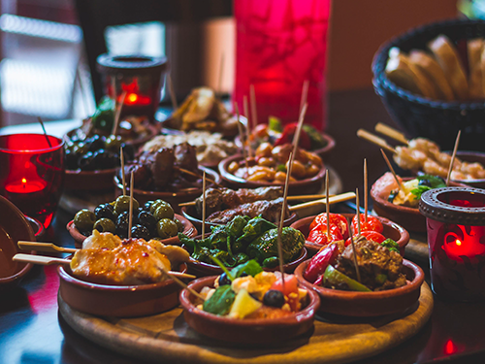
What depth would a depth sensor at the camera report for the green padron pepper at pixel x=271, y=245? 864 millimetres
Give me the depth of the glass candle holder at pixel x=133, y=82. 1338 millimetres
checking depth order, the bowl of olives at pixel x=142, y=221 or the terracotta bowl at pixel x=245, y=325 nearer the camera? the terracotta bowl
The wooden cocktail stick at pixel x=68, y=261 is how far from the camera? 829 millimetres
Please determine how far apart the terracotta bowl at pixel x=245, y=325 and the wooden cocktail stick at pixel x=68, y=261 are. 181 millimetres
